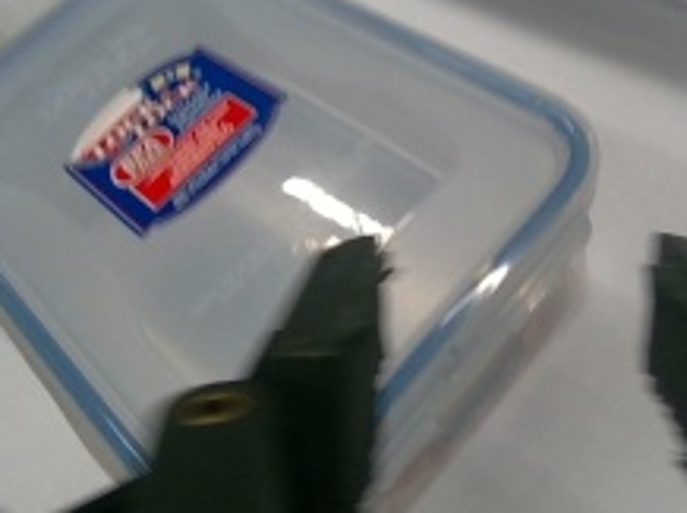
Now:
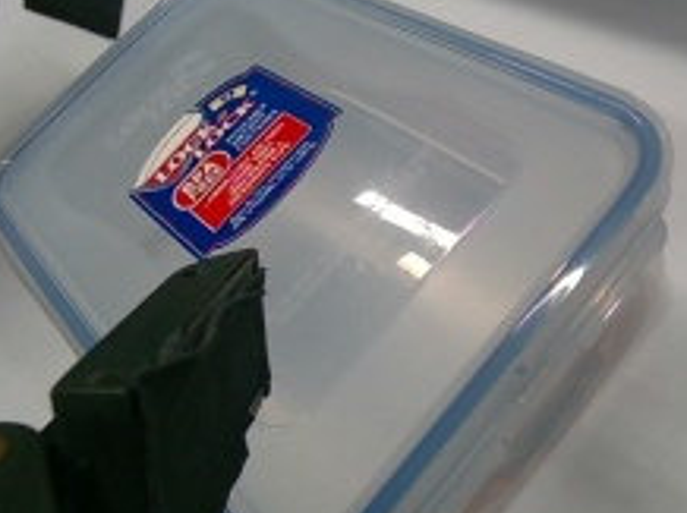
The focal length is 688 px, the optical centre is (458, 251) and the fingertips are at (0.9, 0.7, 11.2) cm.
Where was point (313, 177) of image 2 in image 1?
[257, 162]
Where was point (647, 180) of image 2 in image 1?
[575, 181]
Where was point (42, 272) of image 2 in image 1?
out of view
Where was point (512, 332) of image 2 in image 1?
[444, 318]
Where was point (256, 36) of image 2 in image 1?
[200, 16]
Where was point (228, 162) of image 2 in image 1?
[170, 141]
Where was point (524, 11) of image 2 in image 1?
[463, 11]
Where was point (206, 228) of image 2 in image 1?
[147, 206]
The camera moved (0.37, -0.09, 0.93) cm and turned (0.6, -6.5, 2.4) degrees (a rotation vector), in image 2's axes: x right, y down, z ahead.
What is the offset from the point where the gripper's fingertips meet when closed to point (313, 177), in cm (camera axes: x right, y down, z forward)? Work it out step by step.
Same point in image 1: (257, 162)
Lens distortion: small
Without the rotation = (257, 162) rotated by (-0.6, 6.5, -2.4) degrees = (336, 178)
Disparity in x = 336 - 313 = 23 px
Pixels from centre = 336 - 458 = -122 px
Depth = (focal length × move right - pixels from centre × move ahead) / disparity = (688 × 0.37 - (-122) × 0.93) / 23 = (254.56 - (-113.46)) / 23 = 368.02 / 23 = 16.0 cm
Right of the camera = (x - centre x) × depth / focal length = (313 - 458) × 16.0 / 688 = -3.4 cm
Down from the camera = (y - centre y) × depth / focal length = (177 - 251) × 16.0 / 688 = -1.7 cm
From the fingertips = (right, down, depth) - fingertips = (-3.4, -1.7, 16.0) - (0.9, 0.7, 11.2) = (-4.3, -2.4, 4.8) cm
If I closed now, would that point be between the fingertips? no
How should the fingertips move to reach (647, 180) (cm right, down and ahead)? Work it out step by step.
Same point in image 1: (575, 181)
Lens distortion: small
Without the rotation = (575, 181) rotated by (-0.6, 6.5, -2.4) degrees = (654, 180)
Disparity in x = 654 - 647 = 7 px, too small to triangulate
Depth ≈ 14.0 cm
Right of the camera = (x - centre x) × depth / focal length = (647 - 458) × 14.0 / 688 = 3.8 cm
Down from the camera = (y - centre y) × depth / focal length = (180 - 251) × 14.0 / 688 = -1.4 cm
From the fingertips = (right, down, depth) - fingertips = (3.8, -1.4, 14.0) - (0.9, 0.7, 11.2) = (2.9, -2.1, 2.8) cm
If I closed now, would that point be between the fingertips? no
